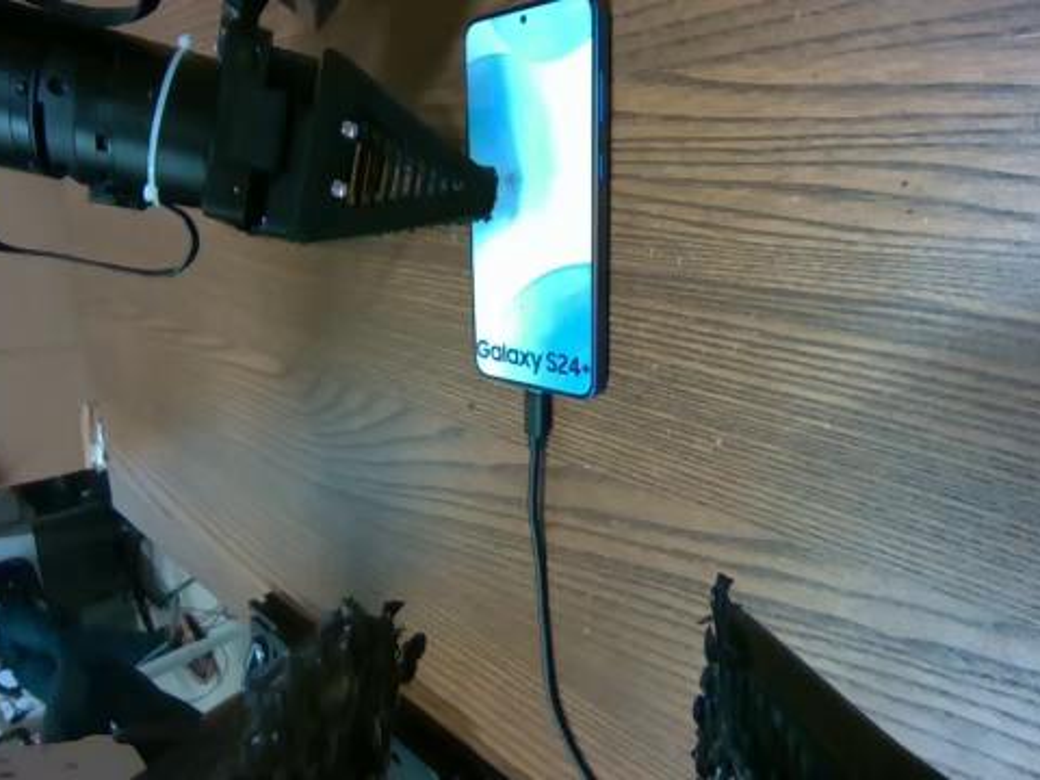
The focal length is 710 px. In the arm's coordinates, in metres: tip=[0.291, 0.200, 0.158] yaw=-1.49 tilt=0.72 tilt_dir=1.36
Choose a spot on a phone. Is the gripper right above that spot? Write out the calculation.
Phone: at (536, 44)
Spot straight below the gripper: (905, 401)
Offset right in the image ≈ -0.149 m
Offset up in the image ≈ 0.123 m
Image right, in the arm's axes = (cos(yaw), sin(yaw)) = (cos(-1.49), sin(-1.49)) = (0.081, -0.997)
Image up, in the arm's axes = (-sin(yaw), cos(yaw)) = (0.997, 0.081)
Move = offset right × image right + offset up × image up = -0.149 × (0.081, -0.997) + 0.123 × (0.997, 0.081) = (0.111, 0.159) m
Target = tip + move = (0.291, 0.200) + (0.111, 0.159) = (0.402, 0.359) m
Length of the move = √(0.111² + 0.159²) = 0.194 m
Lined up (within 0.02 m)? 0.194 ≥ 0.02, so no
